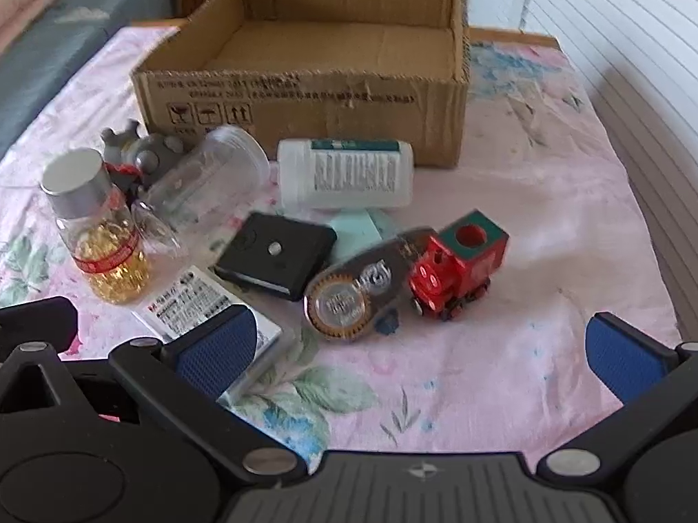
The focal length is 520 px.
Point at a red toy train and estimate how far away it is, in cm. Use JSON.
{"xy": [461, 258], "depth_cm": 26.6}
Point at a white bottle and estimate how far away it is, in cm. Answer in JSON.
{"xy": [323, 173], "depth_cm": 30.8}
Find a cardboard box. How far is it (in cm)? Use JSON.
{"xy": [331, 52], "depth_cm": 50.1}
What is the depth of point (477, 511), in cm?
4.9
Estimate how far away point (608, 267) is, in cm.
32.5
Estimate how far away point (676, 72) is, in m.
0.51
